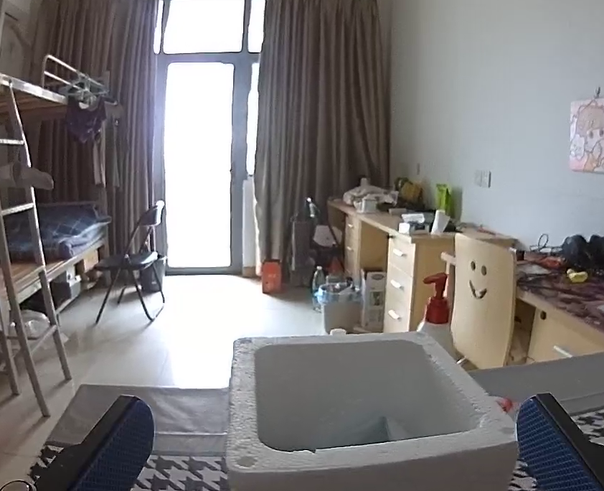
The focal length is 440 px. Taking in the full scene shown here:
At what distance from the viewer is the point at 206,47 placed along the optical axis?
12.135ft

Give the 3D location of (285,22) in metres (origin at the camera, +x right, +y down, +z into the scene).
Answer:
(-0.170, -1.979, 3.579)

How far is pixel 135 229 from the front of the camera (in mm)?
2912

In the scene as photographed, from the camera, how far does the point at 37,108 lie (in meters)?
2.455

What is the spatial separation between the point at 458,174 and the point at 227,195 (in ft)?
6.902

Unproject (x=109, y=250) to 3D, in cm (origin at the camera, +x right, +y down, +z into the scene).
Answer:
(-168.8, 3.1, 361.6)

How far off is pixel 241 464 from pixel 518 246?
2.063 m

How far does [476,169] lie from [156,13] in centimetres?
300.3

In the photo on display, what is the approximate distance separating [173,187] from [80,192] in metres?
0.862

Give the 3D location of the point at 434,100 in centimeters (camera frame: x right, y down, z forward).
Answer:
(92.7, -104.2, 294.1)

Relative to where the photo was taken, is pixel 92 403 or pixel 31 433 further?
pixel 31 433

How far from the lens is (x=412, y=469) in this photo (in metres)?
0.209

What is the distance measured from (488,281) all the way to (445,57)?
2057 mm

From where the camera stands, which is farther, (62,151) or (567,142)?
(62,151)

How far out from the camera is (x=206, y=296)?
3428mm

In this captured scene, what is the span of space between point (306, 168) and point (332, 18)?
4.647 ft

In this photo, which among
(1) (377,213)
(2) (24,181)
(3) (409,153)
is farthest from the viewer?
(3) (409,153)

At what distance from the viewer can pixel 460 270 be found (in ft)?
4.751

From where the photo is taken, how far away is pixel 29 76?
3.310 meters

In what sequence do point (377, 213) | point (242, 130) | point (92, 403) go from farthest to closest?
point (242, 130), point (377, 213), point (92, 403)

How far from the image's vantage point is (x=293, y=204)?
12.676 ft

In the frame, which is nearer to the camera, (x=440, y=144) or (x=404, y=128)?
(x=440, y=144)

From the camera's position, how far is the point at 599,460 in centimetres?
7.1
